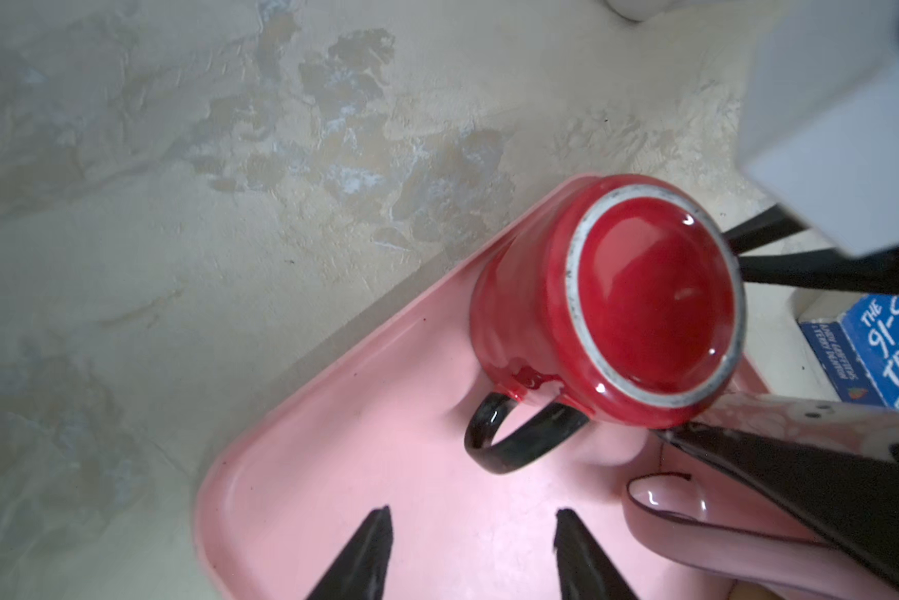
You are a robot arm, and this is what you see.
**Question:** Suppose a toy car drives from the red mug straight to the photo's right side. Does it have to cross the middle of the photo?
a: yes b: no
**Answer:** b

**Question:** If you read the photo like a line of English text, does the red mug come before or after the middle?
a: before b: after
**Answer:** b

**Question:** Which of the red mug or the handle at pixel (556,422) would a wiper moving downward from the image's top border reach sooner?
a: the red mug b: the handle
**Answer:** a

